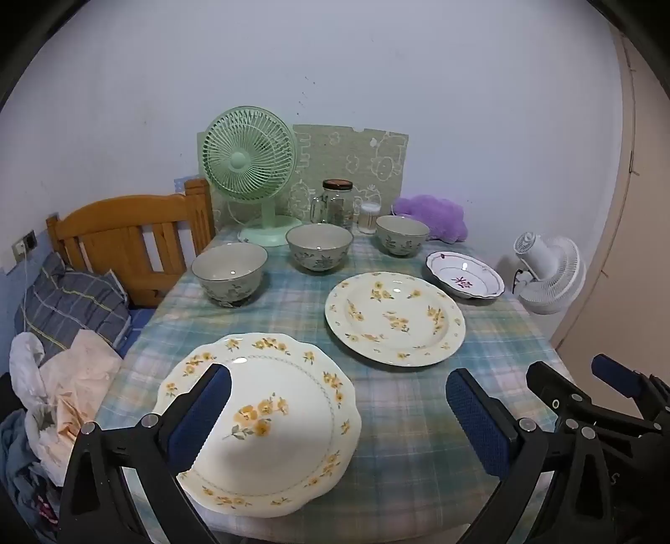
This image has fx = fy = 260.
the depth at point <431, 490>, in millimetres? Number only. 183
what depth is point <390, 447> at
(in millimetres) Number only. 225
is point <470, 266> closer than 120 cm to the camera yes
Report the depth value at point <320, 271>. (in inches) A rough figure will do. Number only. 20
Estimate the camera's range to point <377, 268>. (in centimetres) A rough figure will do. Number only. 52
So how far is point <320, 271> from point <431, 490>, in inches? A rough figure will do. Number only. 16
